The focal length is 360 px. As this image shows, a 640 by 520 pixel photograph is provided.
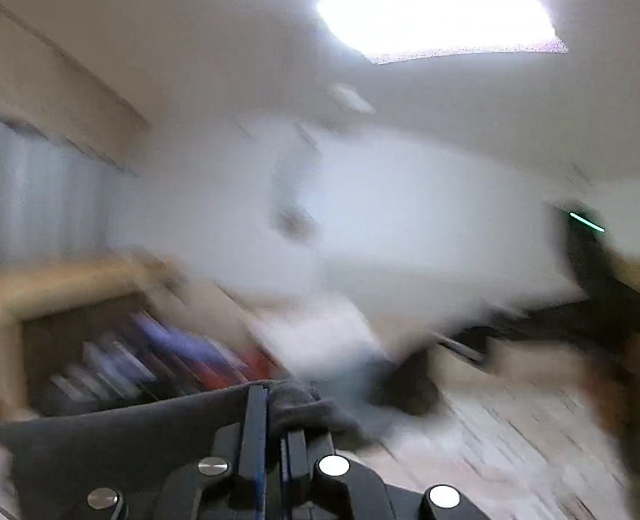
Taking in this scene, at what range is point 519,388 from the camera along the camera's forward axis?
47.55 inches

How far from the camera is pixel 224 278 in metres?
1.44

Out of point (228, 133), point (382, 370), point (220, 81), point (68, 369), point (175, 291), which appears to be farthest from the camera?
point (228, 133)

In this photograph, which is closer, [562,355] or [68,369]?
[68,369]

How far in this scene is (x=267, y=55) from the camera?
3.062 feet

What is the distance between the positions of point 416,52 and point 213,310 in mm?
993

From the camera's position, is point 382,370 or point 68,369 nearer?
point 68,369

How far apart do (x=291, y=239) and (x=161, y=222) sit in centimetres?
56.5

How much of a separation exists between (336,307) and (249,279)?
0.44 meters

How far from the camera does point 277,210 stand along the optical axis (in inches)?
57.12

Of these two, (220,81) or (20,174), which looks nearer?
(20,174)

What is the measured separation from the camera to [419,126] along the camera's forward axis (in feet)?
4.43

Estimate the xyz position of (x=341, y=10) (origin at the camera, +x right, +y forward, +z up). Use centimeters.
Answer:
(7.3, 67.4, 58.1)

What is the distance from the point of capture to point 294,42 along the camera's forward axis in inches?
34.28

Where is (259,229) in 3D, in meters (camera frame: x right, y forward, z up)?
(-0.244, 1.447, 0.125)

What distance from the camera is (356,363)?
956 mm

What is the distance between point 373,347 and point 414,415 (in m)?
0.26

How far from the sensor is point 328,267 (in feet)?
4.83

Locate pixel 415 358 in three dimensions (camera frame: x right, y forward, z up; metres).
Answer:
(0.348, 1.201, -0.338)

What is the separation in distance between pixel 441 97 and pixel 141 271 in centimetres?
112.5

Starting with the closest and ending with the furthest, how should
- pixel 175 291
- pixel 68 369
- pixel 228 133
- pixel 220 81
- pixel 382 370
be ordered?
pixel 68 369, pixel 382 370, pixel 220 81, pixel 175 291, pixel 228 133

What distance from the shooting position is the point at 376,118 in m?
1.34

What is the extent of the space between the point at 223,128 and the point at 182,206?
0.38 m
